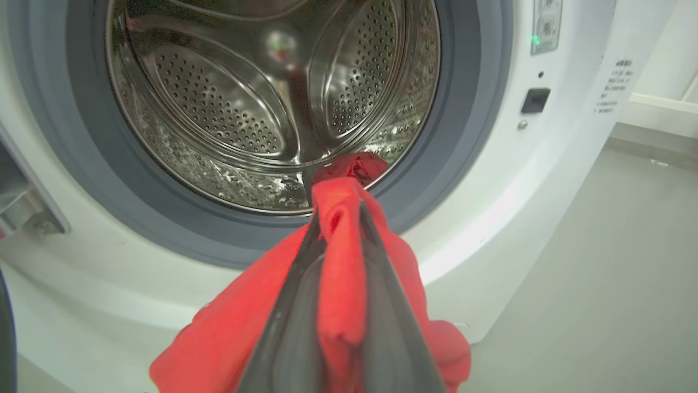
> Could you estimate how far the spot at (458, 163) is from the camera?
Estimated at 10.2 inches.
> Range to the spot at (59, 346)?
Depth: 10.0 inches.
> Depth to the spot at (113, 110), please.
8.4 inches or so.
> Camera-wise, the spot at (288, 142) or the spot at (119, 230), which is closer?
That's the spot at (119, 230).
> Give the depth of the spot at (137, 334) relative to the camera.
Approximately 10.6 inches.
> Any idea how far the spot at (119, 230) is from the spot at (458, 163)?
About 12.0 inches apart.
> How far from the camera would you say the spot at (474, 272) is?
The spot at (474, 272) sits about 13.5 inches away.
